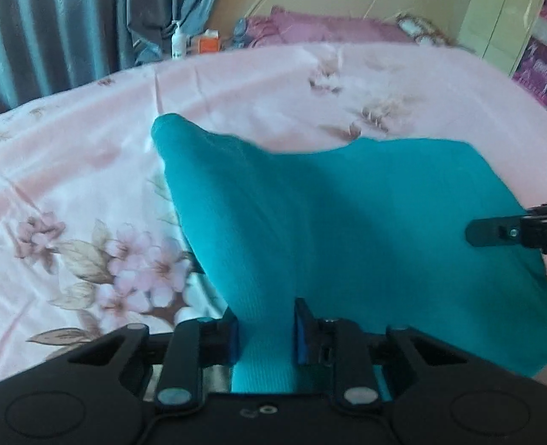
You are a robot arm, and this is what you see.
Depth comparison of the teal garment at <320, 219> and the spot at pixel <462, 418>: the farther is the teal garment at <320, 219>.
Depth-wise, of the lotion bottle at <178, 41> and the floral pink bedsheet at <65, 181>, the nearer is the floral pink bedsheet.
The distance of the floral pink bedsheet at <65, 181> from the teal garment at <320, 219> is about 24 cm.
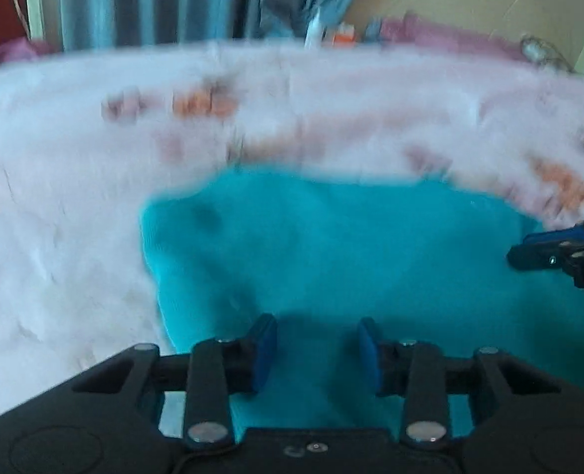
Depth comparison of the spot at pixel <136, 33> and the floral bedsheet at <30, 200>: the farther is the spot at pixel <136, 33>.
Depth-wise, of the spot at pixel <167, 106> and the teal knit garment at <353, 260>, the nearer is the teal knit garment at <353, 260>.
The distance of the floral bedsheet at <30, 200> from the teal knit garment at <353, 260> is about 21 cm.
